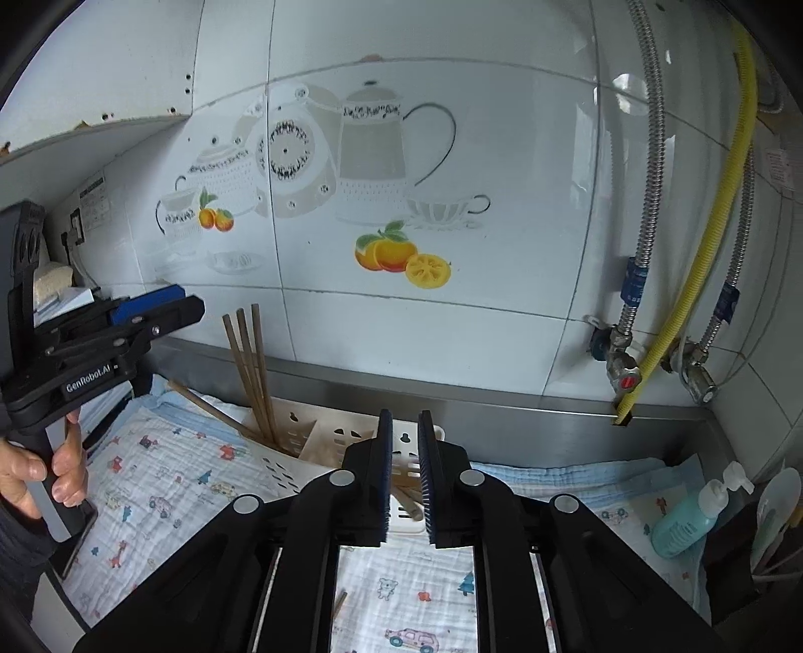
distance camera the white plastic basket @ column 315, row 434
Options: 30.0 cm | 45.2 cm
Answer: 30.0 cm
